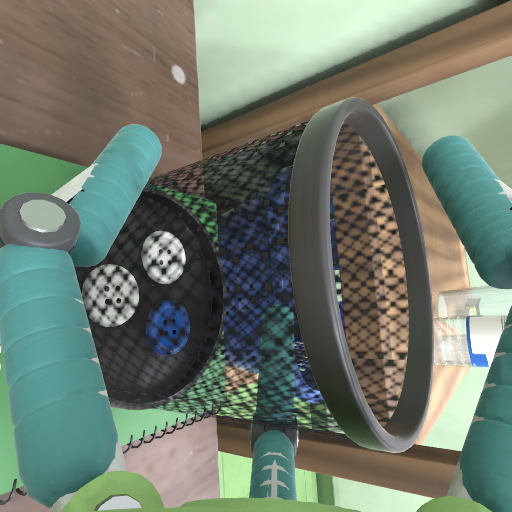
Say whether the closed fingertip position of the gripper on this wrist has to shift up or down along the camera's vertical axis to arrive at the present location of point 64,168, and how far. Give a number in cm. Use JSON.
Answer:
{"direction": "up", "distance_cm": 3.4}

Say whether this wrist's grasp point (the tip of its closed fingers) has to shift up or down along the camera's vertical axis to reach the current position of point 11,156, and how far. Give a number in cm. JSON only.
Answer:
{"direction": "up", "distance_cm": 3.5}

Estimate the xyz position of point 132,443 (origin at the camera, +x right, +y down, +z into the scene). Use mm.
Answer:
(-71, 108, 218)

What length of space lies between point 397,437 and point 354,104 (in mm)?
70

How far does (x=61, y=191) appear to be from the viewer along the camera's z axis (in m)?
0.083

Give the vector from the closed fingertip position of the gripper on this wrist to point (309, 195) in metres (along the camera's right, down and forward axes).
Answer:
(-0.001, 0.001, -0.066)

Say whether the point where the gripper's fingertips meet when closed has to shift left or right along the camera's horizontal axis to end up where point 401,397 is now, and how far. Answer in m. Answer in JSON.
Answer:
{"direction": "right", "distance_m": 0.030}

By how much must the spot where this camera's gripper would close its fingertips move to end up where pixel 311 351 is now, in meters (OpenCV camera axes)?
(-0.001, 0.027, -0.067)

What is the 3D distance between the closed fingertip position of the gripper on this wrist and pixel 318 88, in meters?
0.378

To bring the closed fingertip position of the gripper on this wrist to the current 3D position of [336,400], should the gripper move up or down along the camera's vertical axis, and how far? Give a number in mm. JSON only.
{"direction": "down", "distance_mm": 35}

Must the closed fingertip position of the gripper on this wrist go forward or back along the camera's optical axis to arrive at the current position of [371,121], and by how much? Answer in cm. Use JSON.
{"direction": "back", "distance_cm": 3.2}

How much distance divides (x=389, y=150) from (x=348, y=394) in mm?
75

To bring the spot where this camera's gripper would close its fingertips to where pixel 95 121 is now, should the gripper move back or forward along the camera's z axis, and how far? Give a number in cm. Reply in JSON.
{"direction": "forward", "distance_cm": 9.6}

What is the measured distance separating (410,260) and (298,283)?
0.259ft

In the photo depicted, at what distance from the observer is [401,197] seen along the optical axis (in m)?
0.122

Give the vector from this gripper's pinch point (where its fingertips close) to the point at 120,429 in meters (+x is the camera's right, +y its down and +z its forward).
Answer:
(-0.082, 0.103, 0.071)

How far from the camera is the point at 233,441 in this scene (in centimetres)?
49.1

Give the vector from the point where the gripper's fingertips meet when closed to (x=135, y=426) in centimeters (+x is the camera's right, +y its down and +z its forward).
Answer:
(-7.6, 10.4, 7.9)

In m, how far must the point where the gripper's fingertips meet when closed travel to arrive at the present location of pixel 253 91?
0.414

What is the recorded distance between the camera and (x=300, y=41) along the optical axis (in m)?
0.401
